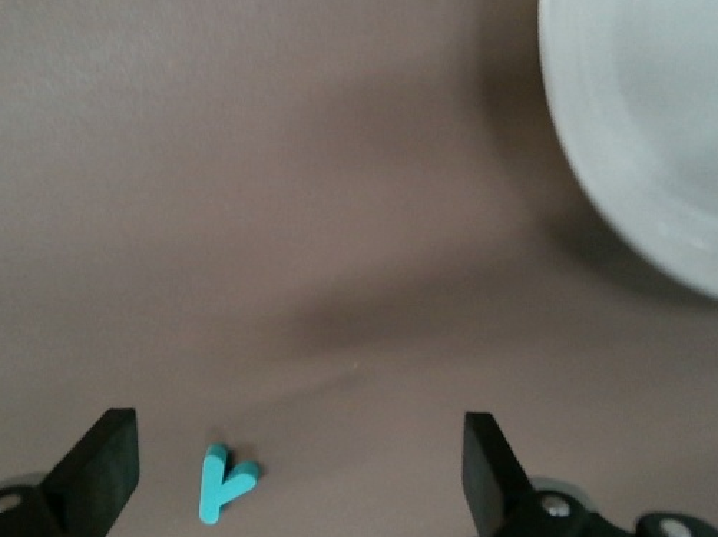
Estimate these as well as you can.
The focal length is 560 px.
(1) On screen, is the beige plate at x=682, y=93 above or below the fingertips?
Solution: Above
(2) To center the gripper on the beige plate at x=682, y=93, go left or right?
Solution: Right
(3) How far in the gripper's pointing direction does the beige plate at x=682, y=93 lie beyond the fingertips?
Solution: 24 millimetres
